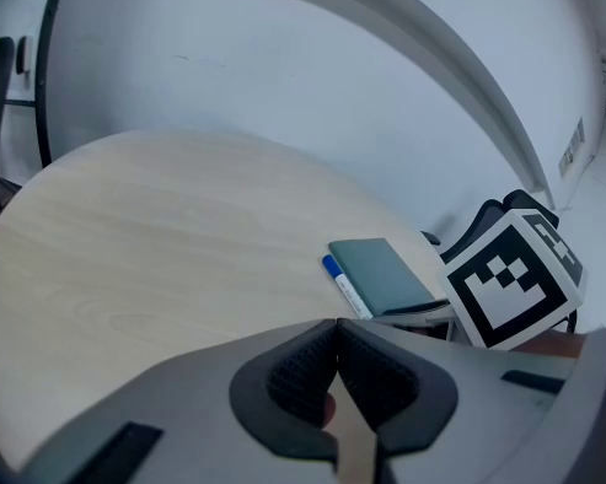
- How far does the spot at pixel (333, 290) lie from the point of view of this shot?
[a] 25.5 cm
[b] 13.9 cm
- [a]
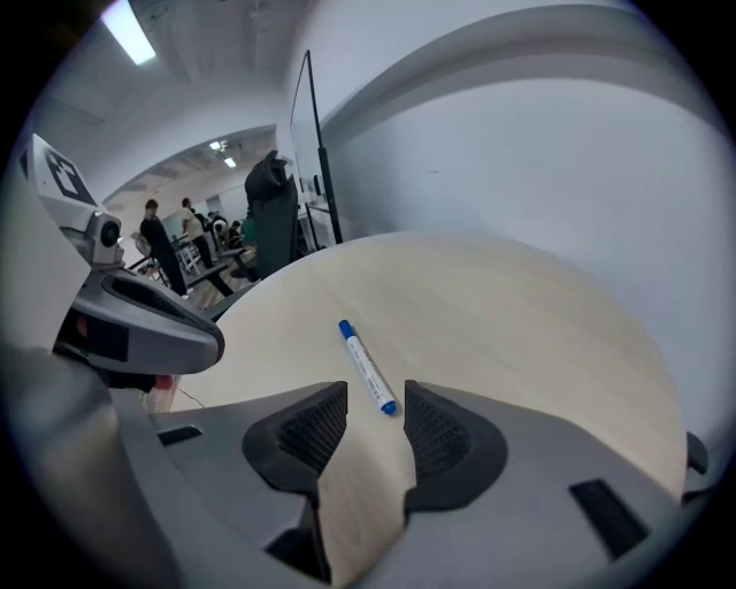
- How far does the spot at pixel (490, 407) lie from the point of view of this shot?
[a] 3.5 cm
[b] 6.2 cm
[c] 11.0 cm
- [b]
